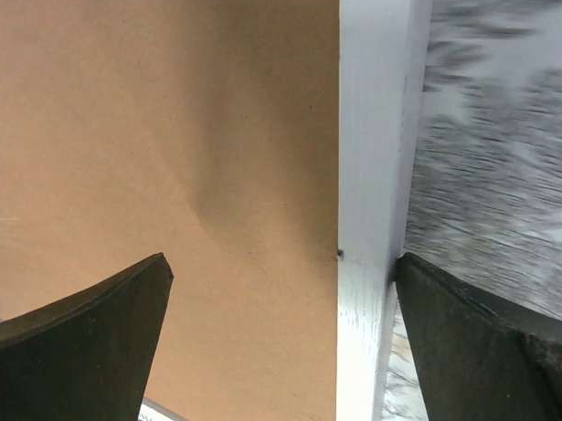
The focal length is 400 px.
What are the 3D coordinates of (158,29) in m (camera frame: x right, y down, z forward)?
(-0.047, -0.069, 0.152)

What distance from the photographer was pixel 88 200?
23.6 cm

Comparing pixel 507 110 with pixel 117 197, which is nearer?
pixel 507 110

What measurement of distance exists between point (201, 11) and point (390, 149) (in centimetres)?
8.2

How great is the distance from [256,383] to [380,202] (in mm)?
164

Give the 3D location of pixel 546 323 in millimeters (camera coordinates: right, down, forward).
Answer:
(54, 23, 79)

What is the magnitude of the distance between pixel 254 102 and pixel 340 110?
36mm

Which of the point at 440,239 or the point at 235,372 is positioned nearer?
the point at 440,239

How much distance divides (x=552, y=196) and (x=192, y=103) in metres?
0.13

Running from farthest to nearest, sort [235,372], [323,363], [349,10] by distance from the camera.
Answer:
[235,372] → [323,363] → [349,10]

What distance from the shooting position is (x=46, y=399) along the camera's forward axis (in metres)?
0.07

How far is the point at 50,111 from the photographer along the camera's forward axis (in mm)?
210

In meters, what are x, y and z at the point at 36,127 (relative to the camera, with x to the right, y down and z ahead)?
(-0.139, -0.047, 0.223)

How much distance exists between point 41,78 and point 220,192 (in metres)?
0.11

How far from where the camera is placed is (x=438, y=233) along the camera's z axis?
145mm

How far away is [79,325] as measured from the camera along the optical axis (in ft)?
0.28

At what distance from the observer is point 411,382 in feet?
0.64

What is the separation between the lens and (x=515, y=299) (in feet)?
0.47

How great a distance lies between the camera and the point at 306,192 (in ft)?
0.51

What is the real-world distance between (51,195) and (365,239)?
0.684 ft

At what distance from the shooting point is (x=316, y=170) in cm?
14.9

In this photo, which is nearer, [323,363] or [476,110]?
[476,110]

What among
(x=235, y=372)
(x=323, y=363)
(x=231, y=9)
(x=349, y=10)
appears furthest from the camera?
(x=235, y=372)
